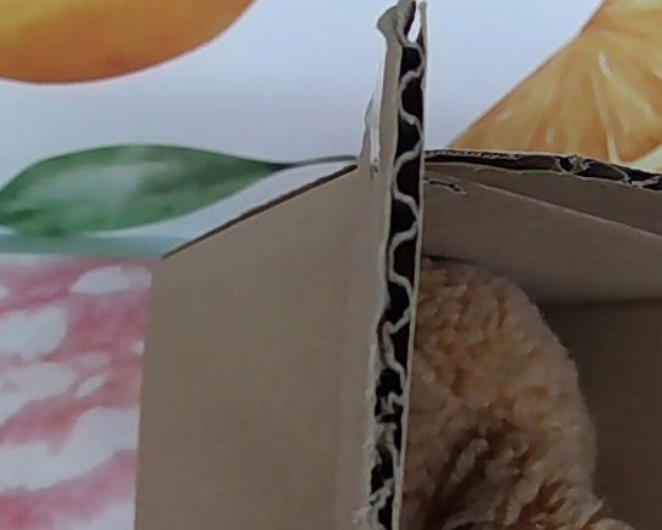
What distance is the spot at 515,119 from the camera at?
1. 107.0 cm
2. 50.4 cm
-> 2
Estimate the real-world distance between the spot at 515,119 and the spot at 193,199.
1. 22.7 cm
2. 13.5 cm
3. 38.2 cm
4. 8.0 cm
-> 1
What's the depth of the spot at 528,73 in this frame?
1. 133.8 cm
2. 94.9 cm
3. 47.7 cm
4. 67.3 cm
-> 3
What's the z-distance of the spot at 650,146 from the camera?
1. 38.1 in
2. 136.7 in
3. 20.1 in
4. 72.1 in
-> 3
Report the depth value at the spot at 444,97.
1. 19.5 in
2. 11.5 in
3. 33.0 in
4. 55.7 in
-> 1
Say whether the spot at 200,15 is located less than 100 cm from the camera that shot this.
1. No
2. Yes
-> 2
